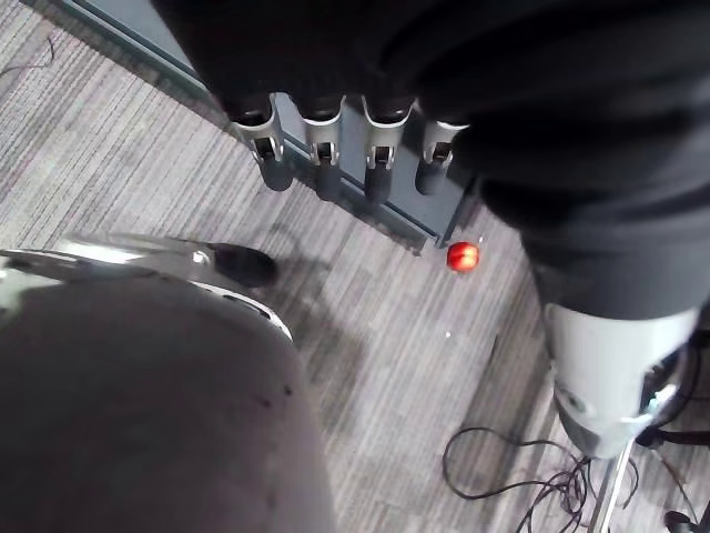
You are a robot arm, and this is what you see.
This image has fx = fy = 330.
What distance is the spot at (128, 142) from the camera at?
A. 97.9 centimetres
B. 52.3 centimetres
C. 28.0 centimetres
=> B
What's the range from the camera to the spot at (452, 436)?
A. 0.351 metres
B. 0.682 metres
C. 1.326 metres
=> B
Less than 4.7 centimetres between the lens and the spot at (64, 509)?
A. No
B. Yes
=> A
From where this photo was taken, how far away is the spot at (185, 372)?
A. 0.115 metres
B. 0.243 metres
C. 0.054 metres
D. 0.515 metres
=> A
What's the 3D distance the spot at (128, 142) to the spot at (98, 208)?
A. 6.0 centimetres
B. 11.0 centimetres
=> B
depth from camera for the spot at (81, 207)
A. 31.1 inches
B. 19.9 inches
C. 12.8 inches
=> B
